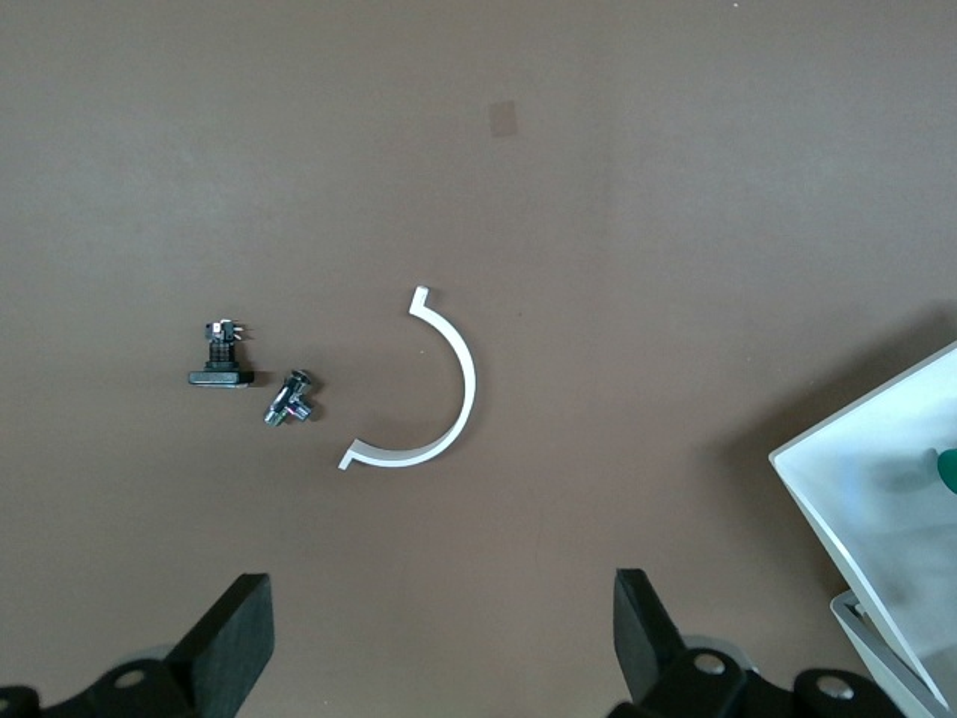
[request] Is the curved strip near <364, 452> positioned less than 0.18m from the arm's fingertips?
[reply] No.
